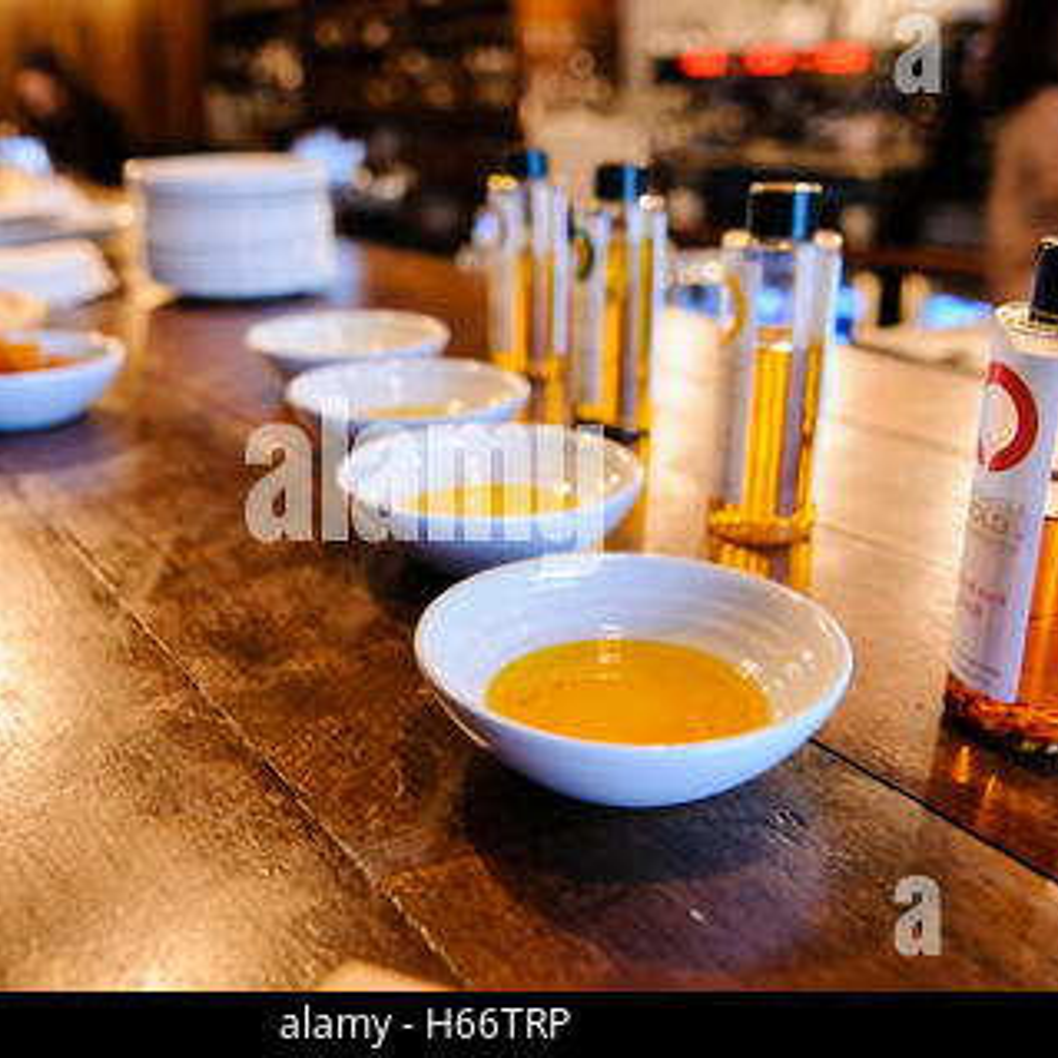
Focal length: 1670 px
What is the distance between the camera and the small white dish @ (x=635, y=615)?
19.2 inches
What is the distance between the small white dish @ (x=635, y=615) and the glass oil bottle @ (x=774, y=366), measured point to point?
5.1 inches
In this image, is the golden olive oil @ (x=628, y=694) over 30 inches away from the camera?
nope
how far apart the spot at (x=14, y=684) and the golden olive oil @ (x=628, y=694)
7.2 inches
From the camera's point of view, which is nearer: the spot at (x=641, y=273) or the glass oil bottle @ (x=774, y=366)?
the glass oil bottle @ (x=774, y=366)
